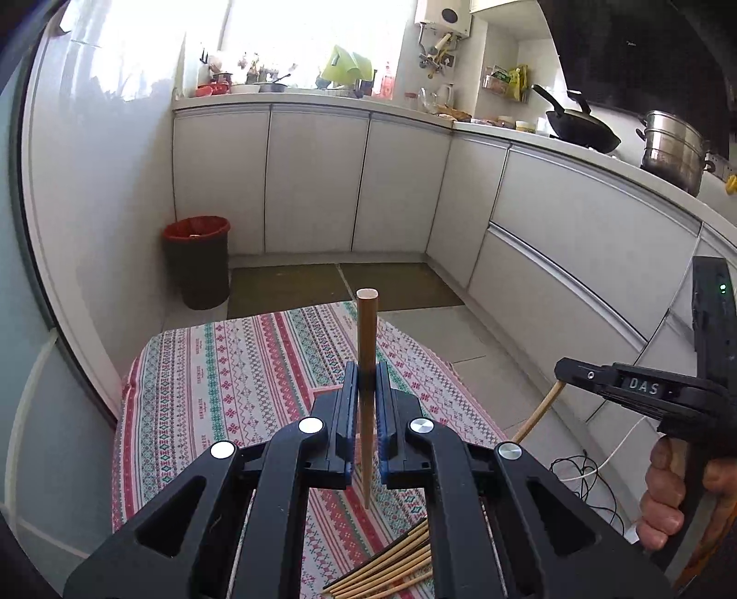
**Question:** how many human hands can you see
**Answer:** There is one hand visible, on the right.

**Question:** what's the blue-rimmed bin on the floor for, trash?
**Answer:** The bin's rim is red, not blue.

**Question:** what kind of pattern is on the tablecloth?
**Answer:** It has stripes of small geometric motifs in red, pink and green on white.

**Question:** How far back from the lens is the spot near (230, 368)? [mm] Number only.
**Answer:** 442

